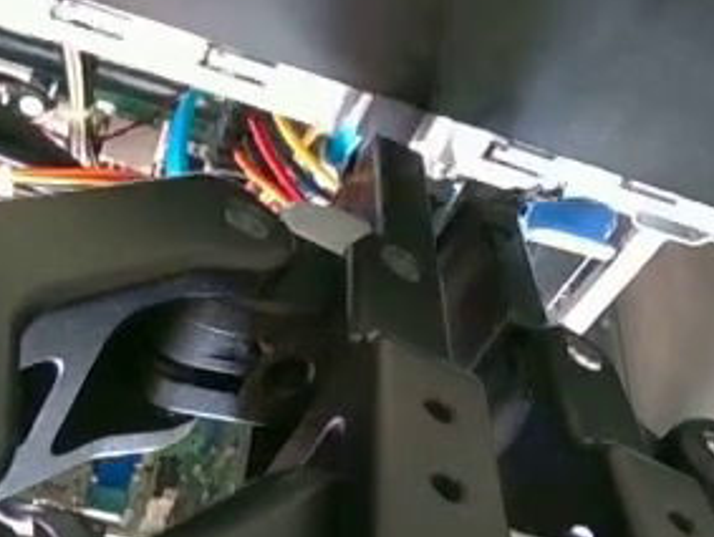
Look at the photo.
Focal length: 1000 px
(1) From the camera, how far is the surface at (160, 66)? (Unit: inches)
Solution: The surface at (160, 66) sits about 6.0 in away.
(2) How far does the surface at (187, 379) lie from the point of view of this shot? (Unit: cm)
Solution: Maybe 11.6 cm.
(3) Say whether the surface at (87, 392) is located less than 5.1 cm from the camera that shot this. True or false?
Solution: False.
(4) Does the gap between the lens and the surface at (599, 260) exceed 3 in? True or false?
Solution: True.
